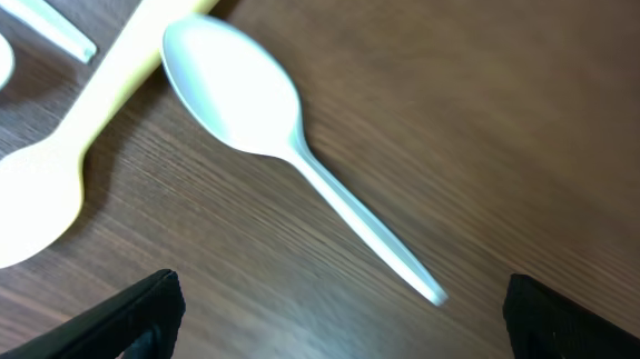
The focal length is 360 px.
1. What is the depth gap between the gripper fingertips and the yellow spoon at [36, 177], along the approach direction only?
Roughly 5.2 cm
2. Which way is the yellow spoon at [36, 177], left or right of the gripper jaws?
Left
